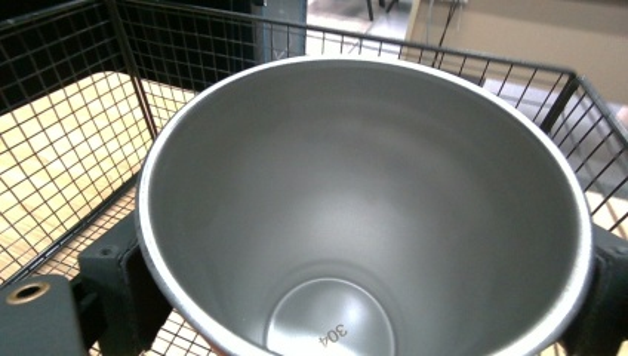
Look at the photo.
Guess how far pixel 387,24 is from the lens. I need it in m.
~2.94 m.
How far from pixel 125,153 is pixel 530,25 in m?
~1.45 m.
How far off is pixel 125,153 from whoever took this picture in m?
~0.36 m.
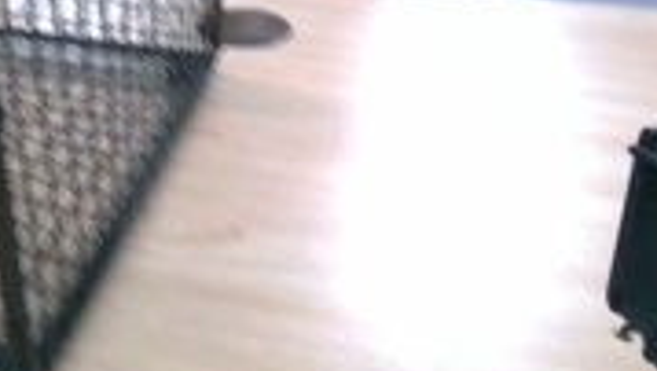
Guess how far the grommet at 251,27 is from the lens. I need it in m.
~0.41 m.
How far from pixel 552,167 is the grommet at 251,27 in m?
~0.17 m.
How far off is pixel 174,354 from whoever took this picture in m?
~0.23 m.
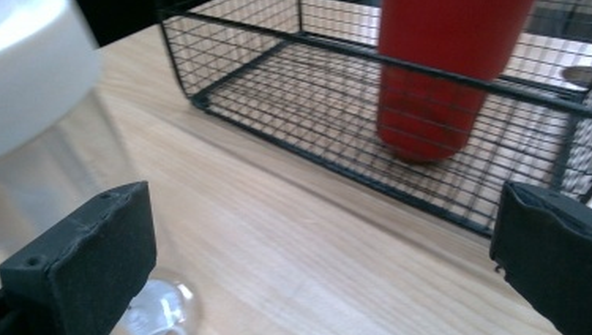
Guess how far the lidded cup at 22,84 is from the lens. I need it in m.
~0.07 m.
How far from the lidded cup at 22,84 is the red cup at 441,60 in m?
~0.19 m.
How far off is the red cup at 441,60 from whoever took this picture in m?
~0.19 m.
